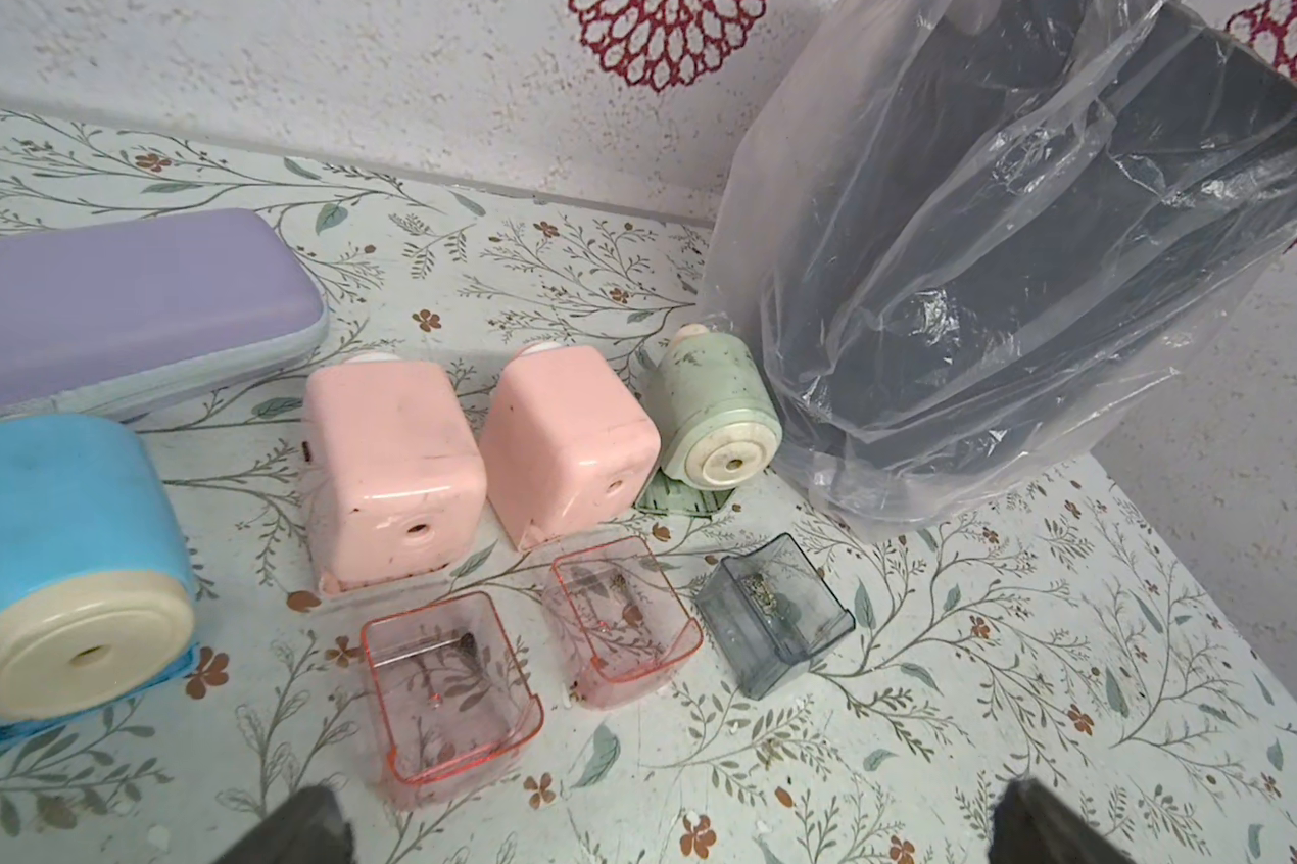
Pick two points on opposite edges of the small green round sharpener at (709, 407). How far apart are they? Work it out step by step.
Actual size ≈ 8.4 cm
Opposite edges: (689, 325), (730, 488)
Apparent size = √((730 − 689)² + (488 − 325)²) = 168 px
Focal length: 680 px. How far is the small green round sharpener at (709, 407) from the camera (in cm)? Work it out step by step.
Depth = focal length × actual size ÷ apparent size = 680 × 8.4 ÷ 168 = 34.0 cm
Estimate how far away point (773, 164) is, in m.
0.373
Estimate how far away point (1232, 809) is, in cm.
41.7
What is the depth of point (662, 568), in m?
0.349
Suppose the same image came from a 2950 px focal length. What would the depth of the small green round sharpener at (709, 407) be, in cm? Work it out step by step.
Depth = focal length × actual size ÷ apparent size = 2950 × 8.4 ÷ 168 = 147.5 cm
